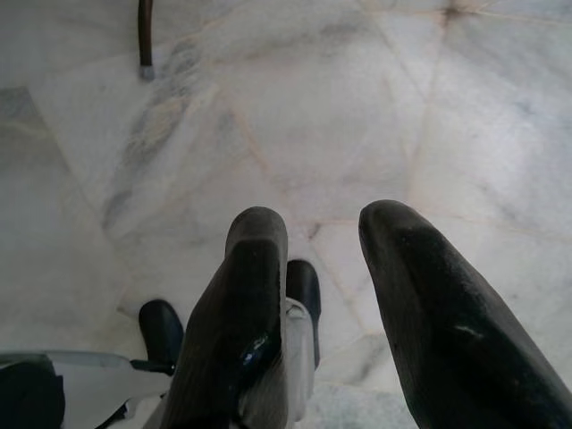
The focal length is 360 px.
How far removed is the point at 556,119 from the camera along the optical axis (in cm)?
62.4

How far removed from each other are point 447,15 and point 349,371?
65.0 centimetres

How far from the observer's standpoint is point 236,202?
0.64 metres

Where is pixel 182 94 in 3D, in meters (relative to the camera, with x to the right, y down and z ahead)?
(-0.187, -0.215, 0.658)

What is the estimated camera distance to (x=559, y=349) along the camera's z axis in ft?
1.98

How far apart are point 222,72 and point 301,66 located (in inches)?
5.72

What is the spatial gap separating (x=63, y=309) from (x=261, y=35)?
619 millimetres

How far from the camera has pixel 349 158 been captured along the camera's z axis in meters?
0.63

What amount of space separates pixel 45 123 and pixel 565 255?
962 mm

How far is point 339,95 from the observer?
0.64 metres

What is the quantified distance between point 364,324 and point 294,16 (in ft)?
1.85

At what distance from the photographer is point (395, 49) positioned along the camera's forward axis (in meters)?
0.64

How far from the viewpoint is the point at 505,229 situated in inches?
24.16

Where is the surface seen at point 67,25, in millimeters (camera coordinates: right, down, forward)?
(-427, -366, 706)

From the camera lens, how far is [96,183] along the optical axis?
662 millimetres

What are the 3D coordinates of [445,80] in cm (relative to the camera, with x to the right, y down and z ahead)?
(28.4, -23.1, 63.4)

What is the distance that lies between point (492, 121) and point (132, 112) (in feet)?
2.12

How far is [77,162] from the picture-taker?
0.67 m
